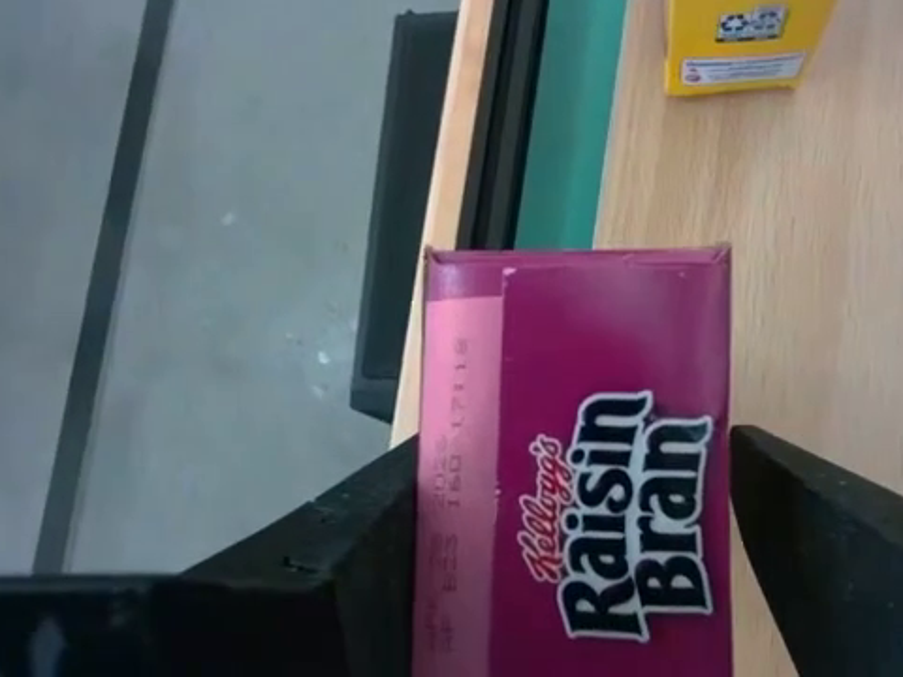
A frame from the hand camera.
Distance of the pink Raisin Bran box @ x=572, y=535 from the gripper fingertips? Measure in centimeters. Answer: 3.7
